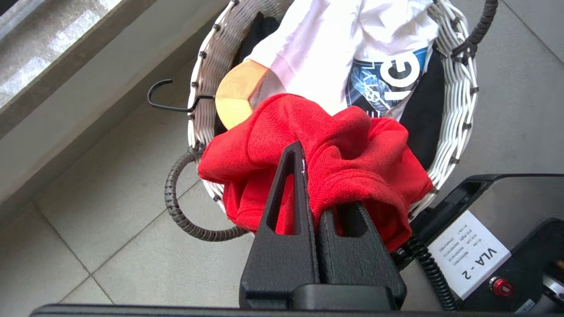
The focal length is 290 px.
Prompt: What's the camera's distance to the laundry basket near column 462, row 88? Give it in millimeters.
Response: approximately 342 millimeters

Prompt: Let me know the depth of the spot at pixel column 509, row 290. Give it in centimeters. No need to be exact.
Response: approximately 41 centimeters

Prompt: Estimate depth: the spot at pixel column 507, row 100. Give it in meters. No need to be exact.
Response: approximately 0.65 meters

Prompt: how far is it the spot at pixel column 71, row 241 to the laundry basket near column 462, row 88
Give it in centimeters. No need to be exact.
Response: approximately 87 centimeters

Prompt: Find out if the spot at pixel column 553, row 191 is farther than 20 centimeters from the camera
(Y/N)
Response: Y

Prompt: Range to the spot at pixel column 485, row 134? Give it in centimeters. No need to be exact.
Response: approximately 66 centimeters

